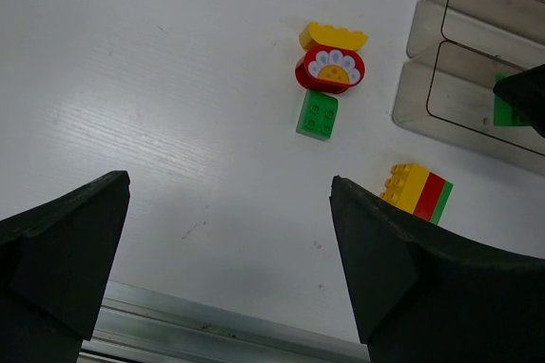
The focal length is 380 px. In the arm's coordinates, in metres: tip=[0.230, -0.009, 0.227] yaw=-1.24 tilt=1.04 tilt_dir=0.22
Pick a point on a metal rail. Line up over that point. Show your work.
Metal rail: pixel (224, 342)
Going straight down, the gripper lands at: (197, 190)
Gap right in the picture ~ 0.028 m
Gap up in the picture ~ -0.145 m
Picture right, in the arm's axes = (cos(yaw), sin(yaw)) = (cos(-1.24), sin(-1.24)) = (0.325, -0.946)
Picture up, in the arm's axes = (-sin(yaw), cos(yaw)) = (0.946, 0.325)
Move = gap right * picture right + gap up * picture up = 0.028 * (0.325, -0.946) + (-0.145) * (0.946, 0.325) = (-0.128, -0.074) m
Target = tip + move = (0.230, -0.009) + (-0.128, -0.074) = (0.102, -0.083) m
Distance to move = sqrt((-0.128)**2 + (-0.074)**2) = 0.148 m
Lined up before the move (within 0.02 m)? 0.148 >= 0.02, so no
